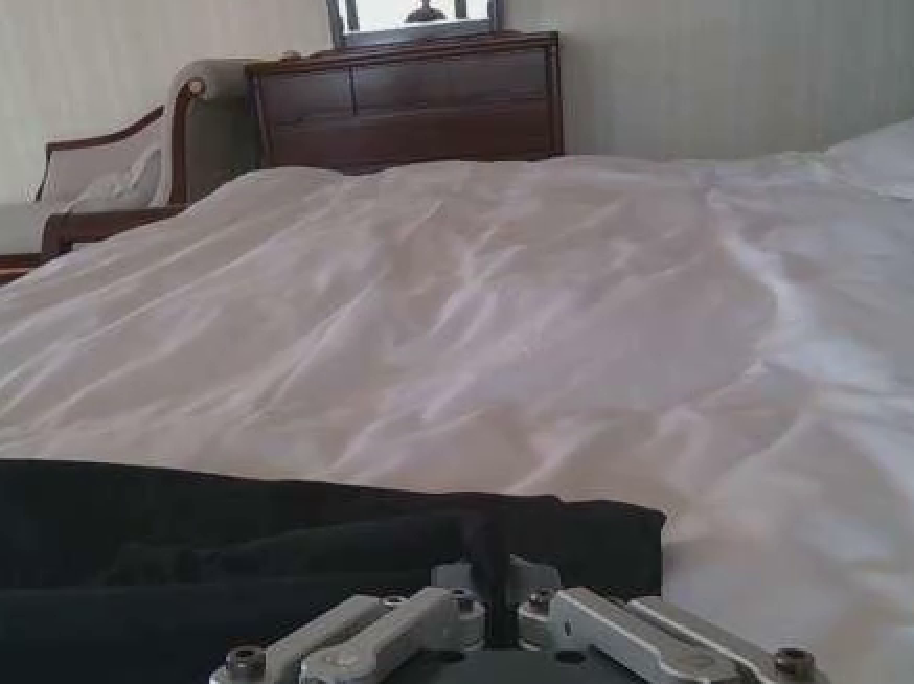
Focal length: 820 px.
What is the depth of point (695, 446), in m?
0.458
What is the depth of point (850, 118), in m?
3.218
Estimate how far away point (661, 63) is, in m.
3.253
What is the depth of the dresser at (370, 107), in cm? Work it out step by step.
True size ≈ 112.9 cm
Edge pixels: (257, 116), (559, 93)
Size in the image = √((559 − 257)² + (116 − 93)²) = 303 px
Distance from the camera = focal length × true size / size in the image = 820 × 112.9 / 303 = 305.5 cm
